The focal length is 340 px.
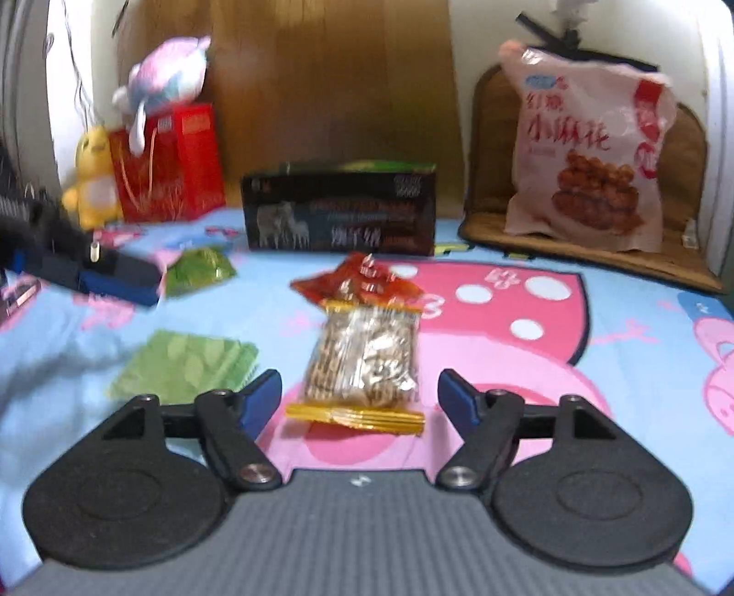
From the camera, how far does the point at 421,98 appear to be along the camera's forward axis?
36.8cm

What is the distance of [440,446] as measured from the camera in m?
0.132

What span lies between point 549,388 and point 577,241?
0.238 metres

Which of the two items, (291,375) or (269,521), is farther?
(291,375)

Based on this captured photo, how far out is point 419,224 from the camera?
0.970 feet

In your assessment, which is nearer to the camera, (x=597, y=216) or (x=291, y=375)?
(x=291, y=375)

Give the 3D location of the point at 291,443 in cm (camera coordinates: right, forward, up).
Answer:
(-2.9, 14.0, -6.5)

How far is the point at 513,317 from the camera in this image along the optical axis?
211 mm

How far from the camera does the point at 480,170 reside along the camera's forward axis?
0.406m

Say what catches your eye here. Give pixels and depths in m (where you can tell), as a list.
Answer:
- large soft pink plastic bag (585, 151): 0.268 m
- clear seed packet (364, 362)
- glossy red crinkled packet (363, 284): 0.244 m
- rigid dark rectangular box (339, 212): 0.304 m

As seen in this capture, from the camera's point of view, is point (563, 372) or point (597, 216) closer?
point (563, 372)

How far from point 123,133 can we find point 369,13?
0.434m

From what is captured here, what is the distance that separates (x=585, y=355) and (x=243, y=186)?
0.322m

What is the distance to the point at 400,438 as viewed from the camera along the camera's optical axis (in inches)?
5.44

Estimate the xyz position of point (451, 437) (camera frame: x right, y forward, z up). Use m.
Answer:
(0.041, 0.136, -0.061)

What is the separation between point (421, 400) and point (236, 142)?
50.6cm

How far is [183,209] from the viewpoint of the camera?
0.478m

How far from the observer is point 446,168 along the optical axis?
41.5 cm
